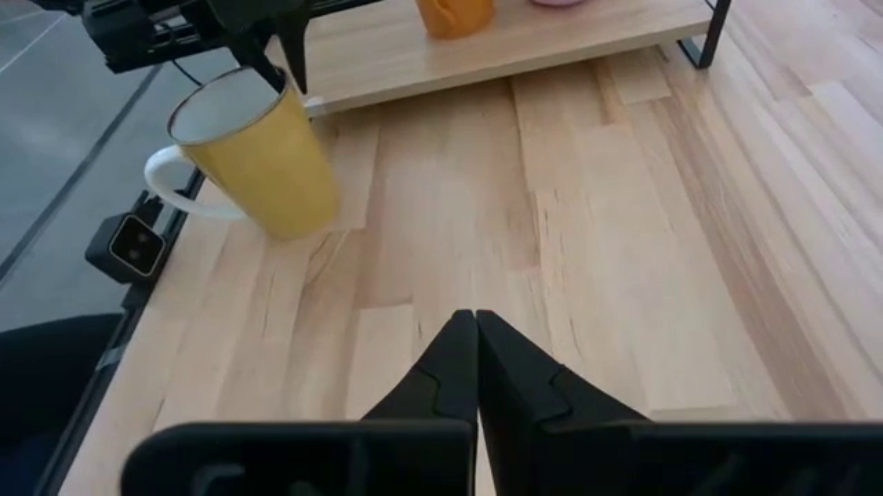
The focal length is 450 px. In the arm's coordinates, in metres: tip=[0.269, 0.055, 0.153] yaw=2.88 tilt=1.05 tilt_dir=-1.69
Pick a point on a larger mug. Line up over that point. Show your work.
Larger mug: at (255, 152)
Where the gripper would land: (530, 480)
Error right in the picture ≈ -0.159 m
Error up in the picture ≈ 0.197 m
Picture right, in the arm's axes = (cos(yaw), sin(yaw)) = (cos(2.88), sin(2.88)) = (-0.966, 0.259)
Picture up, in the arm's axes = (-sin(yaw), cos(yaw)) = (-0.259, -0.966)
Move = error right · picture right + error up · picture up = -0.159 · (-0.966, 0.259) + 0.197 · (-0.259, -0.966) = (0.103, -0.231) m
New position = tip + move = (0.269, 0.055) + (0.103, -0.231) = (0.372, -0.176) m
Length of the move = √(0.103² + (-0.231)²) = 0.253 m
Lined up before moving (within 0.02 m)? 0.253 ≥ 0.02, so no
